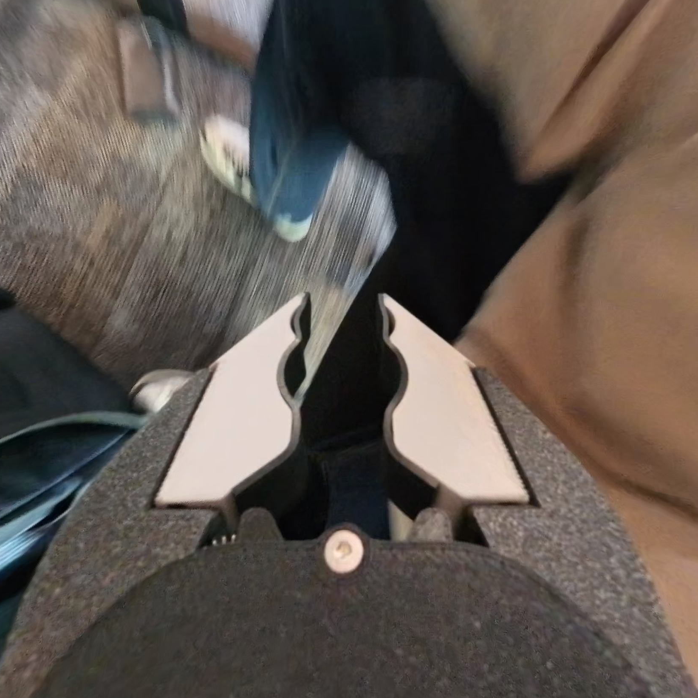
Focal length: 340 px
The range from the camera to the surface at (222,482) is 6.7 centimeters.
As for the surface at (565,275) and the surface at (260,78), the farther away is the surface at (260,78).
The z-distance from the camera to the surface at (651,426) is 14.5 centimeters.
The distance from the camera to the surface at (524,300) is 19.9 centimeters.
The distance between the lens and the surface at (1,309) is 59.8 centimeters.
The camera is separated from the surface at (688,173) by 12.8 centimeters.
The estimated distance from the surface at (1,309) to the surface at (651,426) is 87.1 centimeters.
